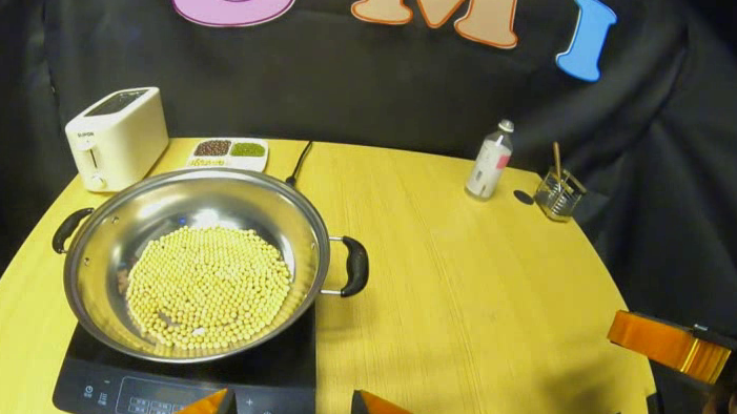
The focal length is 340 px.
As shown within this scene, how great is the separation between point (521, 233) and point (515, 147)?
300 millimetres

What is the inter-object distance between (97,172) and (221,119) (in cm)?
30.8

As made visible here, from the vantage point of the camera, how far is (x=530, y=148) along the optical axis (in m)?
0.782

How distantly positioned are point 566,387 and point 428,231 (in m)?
0.349

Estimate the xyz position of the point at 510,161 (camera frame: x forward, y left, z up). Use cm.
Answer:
(81.4, -37.1, 14.3)

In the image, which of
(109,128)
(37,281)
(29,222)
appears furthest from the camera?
(29,222)

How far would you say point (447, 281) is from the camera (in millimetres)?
455

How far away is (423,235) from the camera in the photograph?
530mm

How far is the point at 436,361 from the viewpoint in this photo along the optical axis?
0.342 meters

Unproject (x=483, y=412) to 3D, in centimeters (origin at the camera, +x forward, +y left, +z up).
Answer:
(29.5, -14.4, -24.7)

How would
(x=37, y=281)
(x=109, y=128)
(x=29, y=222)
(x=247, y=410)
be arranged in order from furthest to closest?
(x=29, y=222)
(x=109, y=128)
(x=37, y=281)
(x=247, y=410)

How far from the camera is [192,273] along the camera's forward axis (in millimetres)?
322

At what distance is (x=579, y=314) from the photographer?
452 millimetres

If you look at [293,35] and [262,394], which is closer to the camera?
[262,394]

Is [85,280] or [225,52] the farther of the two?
[225,52]

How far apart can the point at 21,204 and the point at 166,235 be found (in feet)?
1.817

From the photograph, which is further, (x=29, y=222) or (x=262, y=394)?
(x=29, y=222)

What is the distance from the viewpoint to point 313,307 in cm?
35.3

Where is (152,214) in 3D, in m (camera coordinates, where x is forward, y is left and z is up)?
(0.346, 0.257, -0.003)

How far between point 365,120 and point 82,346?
0.683 meters

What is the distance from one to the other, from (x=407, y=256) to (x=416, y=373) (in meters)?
0.199

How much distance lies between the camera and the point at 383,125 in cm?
72.8

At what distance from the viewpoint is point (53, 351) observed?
223 millimetres
